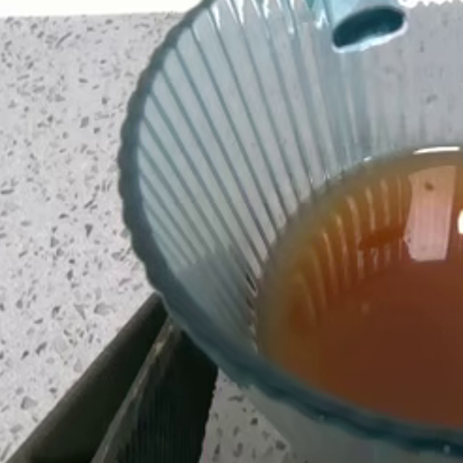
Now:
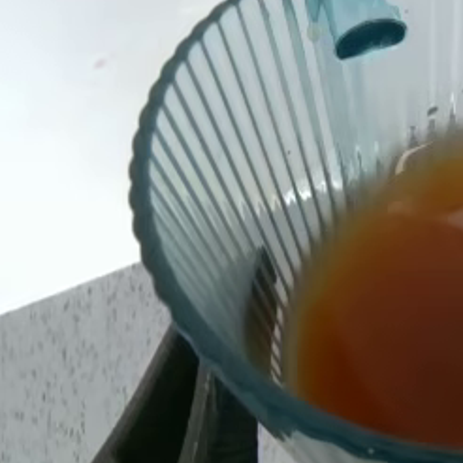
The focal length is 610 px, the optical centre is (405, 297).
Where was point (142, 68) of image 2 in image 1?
out of view
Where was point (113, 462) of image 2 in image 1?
on the gripper
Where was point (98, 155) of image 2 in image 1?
out of view
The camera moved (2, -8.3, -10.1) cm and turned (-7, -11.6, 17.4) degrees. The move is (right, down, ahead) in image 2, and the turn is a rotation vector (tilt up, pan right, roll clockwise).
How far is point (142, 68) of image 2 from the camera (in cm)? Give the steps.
Match in image 1: out of view, so can't triangulate
Depth ~ 26.1 cm
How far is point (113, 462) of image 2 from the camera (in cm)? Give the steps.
Match in image 1: it moves with the camera, so can't triangulate
Depth ~ 7.6 cm
